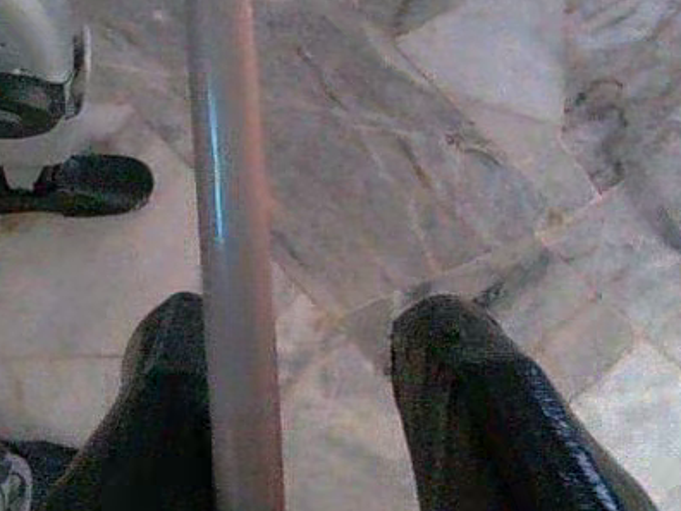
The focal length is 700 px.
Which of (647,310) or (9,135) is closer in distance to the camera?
(9,135)

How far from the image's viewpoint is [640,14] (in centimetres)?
95.4

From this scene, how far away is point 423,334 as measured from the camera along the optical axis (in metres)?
0.088

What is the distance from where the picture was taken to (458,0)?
2.949 feet

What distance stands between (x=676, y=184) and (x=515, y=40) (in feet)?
0.859

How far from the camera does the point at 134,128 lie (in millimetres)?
754

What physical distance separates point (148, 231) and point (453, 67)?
41.7cm

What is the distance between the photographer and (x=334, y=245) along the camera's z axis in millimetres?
765

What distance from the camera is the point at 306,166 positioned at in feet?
2.578

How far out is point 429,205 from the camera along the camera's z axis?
2.643 ft

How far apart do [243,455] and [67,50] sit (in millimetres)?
376

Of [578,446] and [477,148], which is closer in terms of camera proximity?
[578,446]

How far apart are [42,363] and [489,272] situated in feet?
1.602

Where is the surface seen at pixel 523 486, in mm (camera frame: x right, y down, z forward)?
(16, 21, 63)

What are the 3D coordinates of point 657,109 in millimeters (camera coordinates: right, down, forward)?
(389, -179, 917)

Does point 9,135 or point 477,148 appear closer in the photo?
point 9,135

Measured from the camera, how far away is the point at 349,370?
72.9cm
